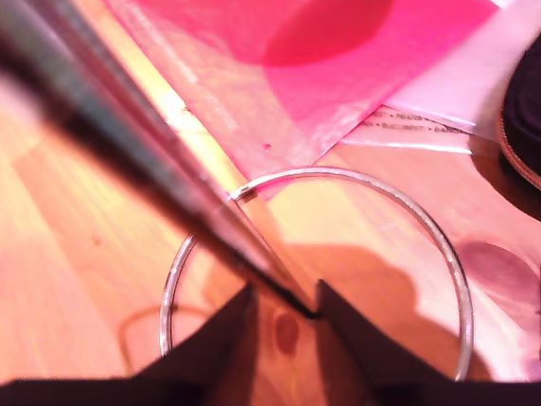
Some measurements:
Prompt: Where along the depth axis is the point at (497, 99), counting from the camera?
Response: Its depth is about 8.1 inches.

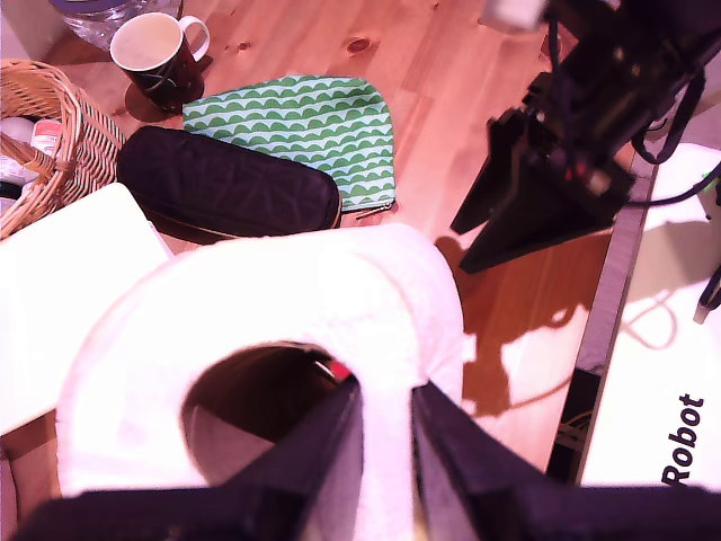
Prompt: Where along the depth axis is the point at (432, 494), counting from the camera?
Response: Its depth is about 4.0 inches.

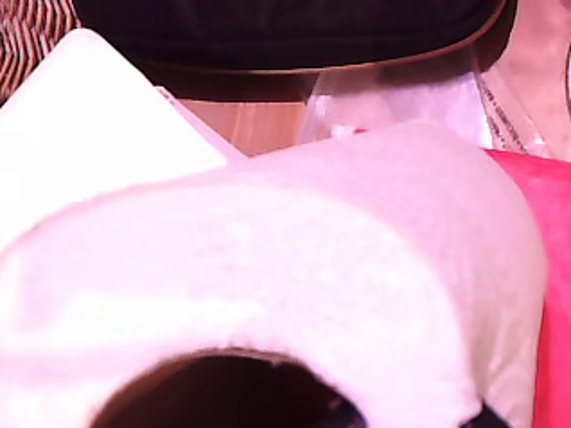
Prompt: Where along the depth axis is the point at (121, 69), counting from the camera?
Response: Its depth is about 15.3 inches.

